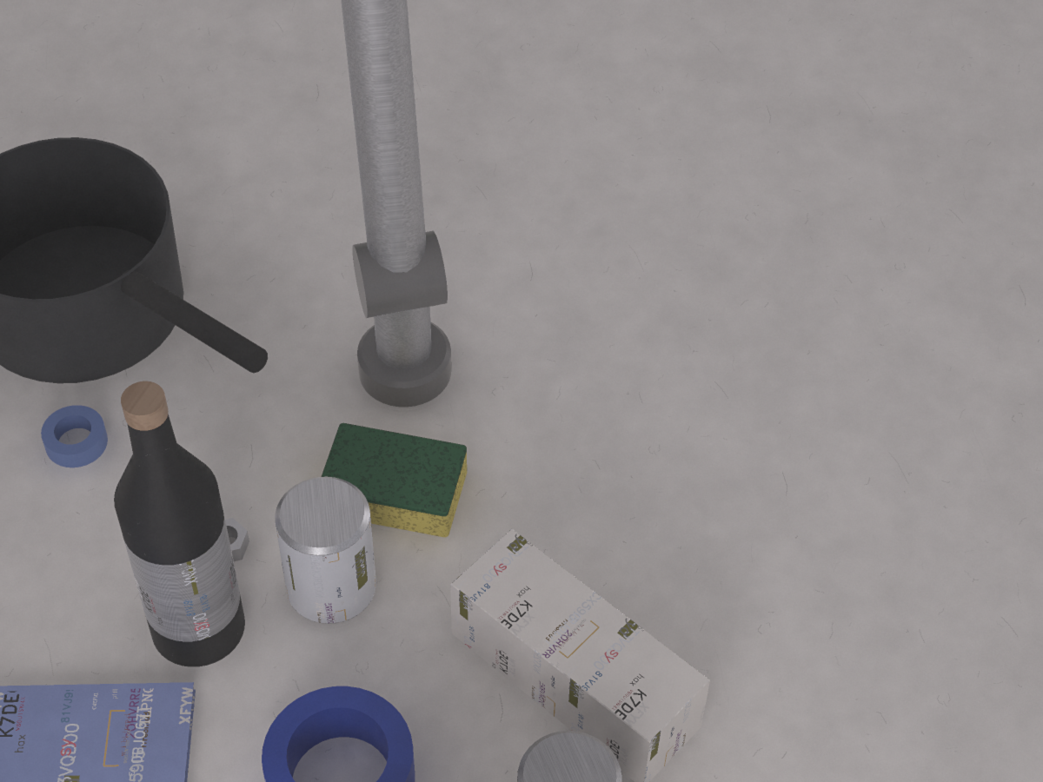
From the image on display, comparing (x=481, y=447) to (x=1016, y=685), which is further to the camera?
(x=481, y=447)

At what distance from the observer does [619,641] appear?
138.3 cm

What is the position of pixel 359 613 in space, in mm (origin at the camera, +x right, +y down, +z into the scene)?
(-132, 182, 1479)

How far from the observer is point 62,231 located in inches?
68.43

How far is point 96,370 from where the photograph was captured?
1622mm

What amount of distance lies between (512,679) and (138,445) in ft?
1.217

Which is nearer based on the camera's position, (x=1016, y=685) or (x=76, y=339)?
(x=1016, y=685)

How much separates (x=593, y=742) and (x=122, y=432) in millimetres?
547

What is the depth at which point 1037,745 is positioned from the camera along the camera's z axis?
1.419 meters

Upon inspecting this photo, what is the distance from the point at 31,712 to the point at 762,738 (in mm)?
571

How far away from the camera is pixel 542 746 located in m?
1.291

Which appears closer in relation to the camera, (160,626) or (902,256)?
(160,626)

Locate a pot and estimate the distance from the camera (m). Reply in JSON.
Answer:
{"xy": [84, 245], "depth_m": 1.727}

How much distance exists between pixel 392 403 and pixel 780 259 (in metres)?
0.407

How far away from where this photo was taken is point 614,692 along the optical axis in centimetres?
135.6

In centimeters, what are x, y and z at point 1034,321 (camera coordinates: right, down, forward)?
(47.9, -6.4, 169.0)

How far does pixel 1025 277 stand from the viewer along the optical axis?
1725 millimetres

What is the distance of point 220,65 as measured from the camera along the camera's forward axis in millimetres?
1893
